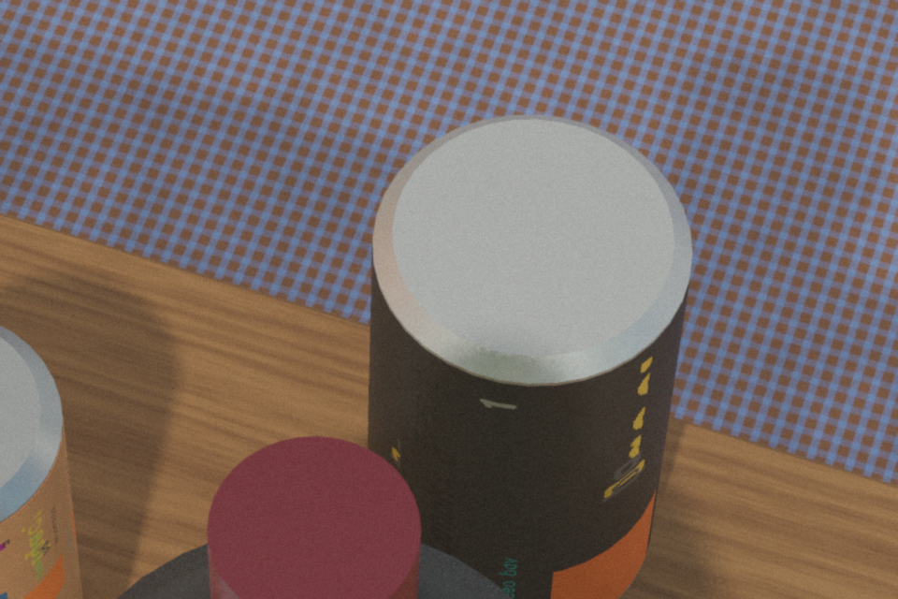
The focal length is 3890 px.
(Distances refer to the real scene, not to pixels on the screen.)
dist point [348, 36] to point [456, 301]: 49 in
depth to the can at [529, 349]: 31 in
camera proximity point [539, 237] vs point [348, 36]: point [539, 237]
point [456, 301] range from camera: 31 in
